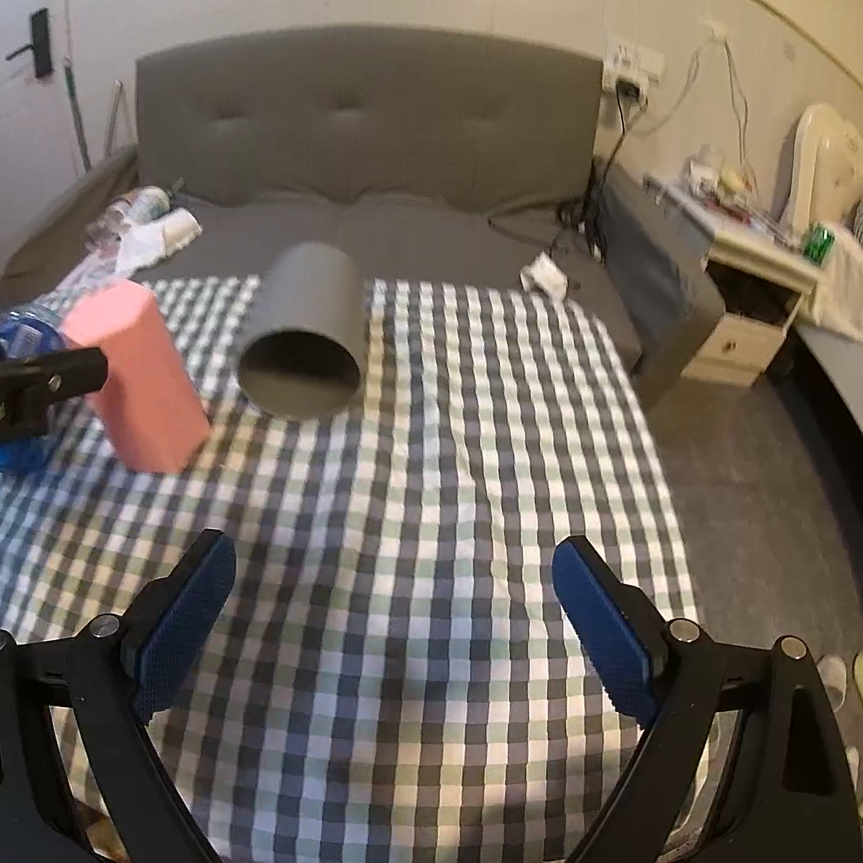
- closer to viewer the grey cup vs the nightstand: grey cup
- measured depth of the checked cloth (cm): 16.4
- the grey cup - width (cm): 6.7
